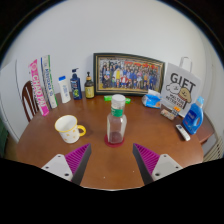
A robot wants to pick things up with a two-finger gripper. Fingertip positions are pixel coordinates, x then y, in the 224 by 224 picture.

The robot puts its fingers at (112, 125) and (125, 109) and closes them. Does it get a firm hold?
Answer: No

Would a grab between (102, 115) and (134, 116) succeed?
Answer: No

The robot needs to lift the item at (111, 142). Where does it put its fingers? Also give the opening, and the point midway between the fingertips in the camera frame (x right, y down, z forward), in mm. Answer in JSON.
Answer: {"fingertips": [[105, 103], [130, 111]], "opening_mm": 82, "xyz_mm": [15, -12, 258]}

